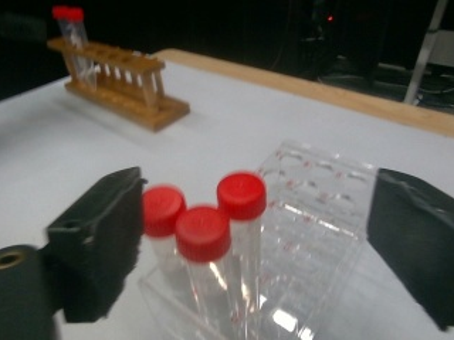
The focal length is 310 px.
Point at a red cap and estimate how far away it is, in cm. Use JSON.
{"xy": [203, 240], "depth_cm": 10.9}
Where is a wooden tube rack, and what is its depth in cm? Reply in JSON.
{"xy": [128, 91], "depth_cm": 47.9}
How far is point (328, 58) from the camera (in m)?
1.988
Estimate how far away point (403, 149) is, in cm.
34.3
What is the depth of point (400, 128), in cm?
37.7
